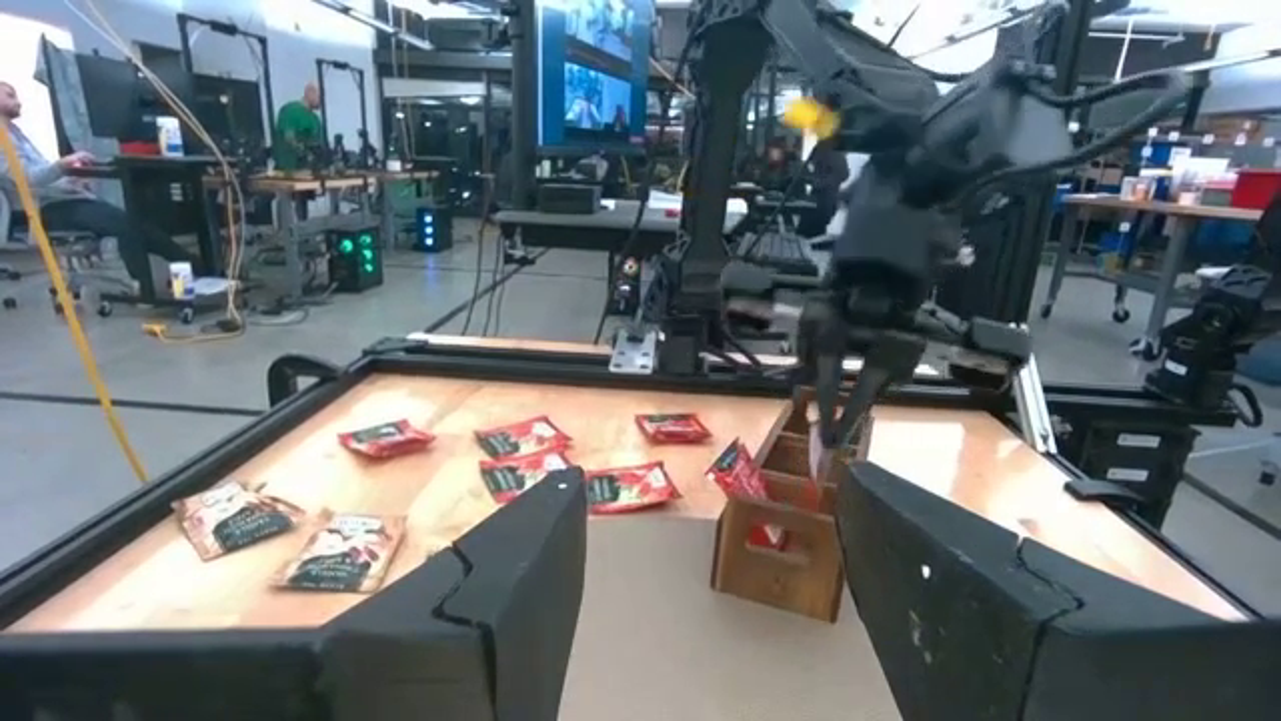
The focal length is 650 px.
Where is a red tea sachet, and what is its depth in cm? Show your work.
Position in the image: (665, 427)
Endpoints: (639, 427), (705, 427)
Size in pixels = 705 - 639 = 66 px
Real size ~ 6.5 cm
Depth = focal length * real size / size in pixels = 650 * 6.5 / 66 = 64.0 cm
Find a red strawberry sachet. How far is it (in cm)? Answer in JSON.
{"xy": [745, 483], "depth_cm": 41.2}
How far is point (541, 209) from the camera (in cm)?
127.7
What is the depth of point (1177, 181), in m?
3.69
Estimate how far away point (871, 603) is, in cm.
9.1
